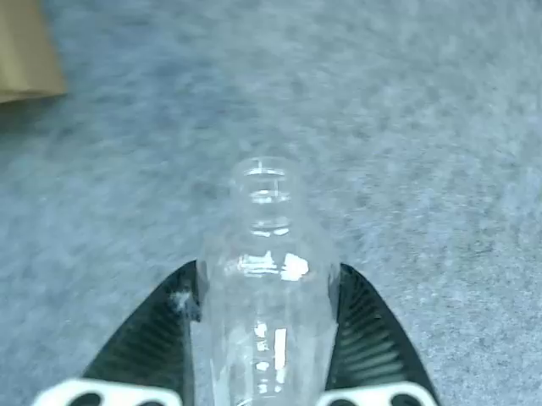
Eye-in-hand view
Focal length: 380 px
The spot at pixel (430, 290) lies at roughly 221 mm from the camera.
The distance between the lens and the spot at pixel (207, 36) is 177 mm.
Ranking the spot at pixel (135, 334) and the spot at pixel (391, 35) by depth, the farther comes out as the spot at pixel (391, 35).
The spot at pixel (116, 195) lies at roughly 195 mm from the camera.
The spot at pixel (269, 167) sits 194 mm from the camera.
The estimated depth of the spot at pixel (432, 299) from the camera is 223 mm.
